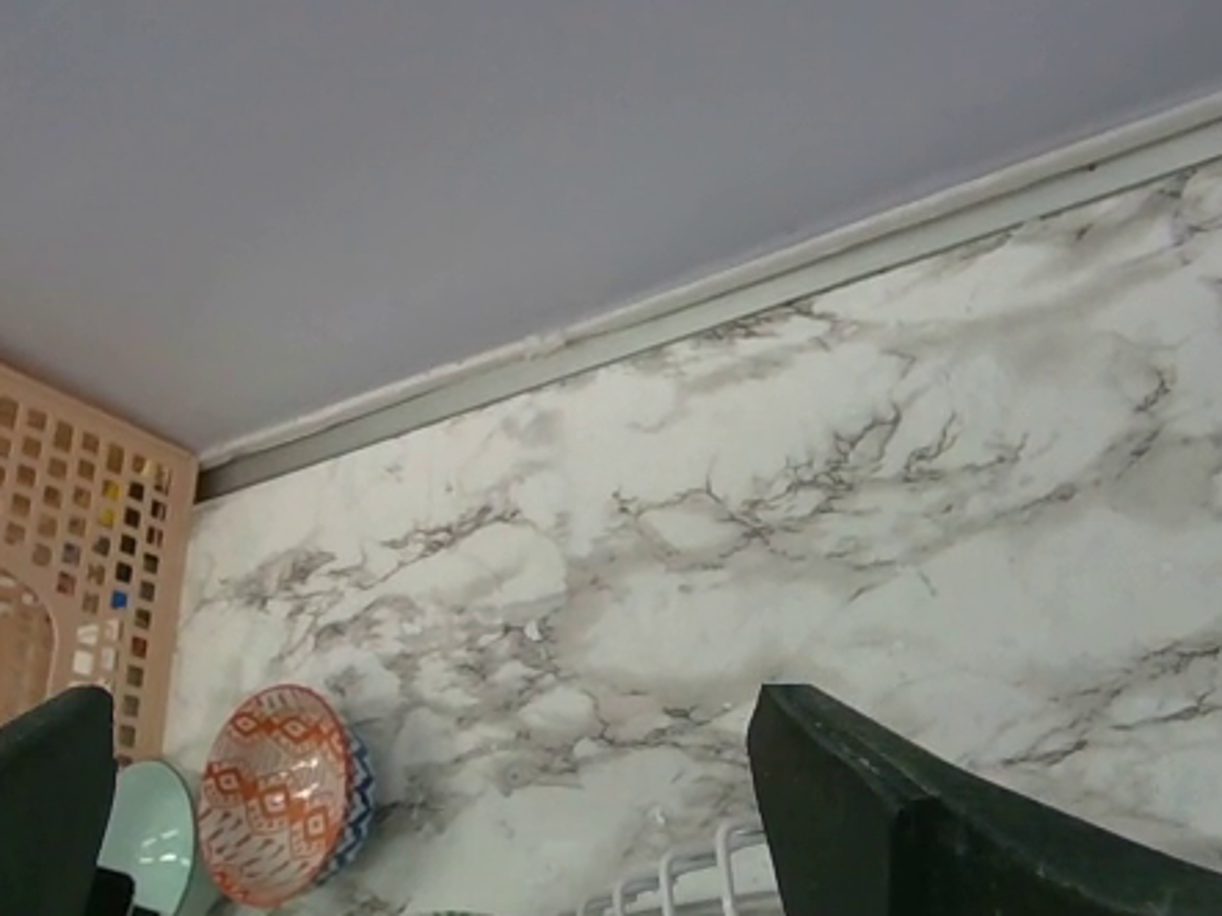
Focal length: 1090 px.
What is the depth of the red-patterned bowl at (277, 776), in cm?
58.0
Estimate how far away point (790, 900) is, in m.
0.133
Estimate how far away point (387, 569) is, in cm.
65.9
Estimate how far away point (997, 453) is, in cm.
45.4
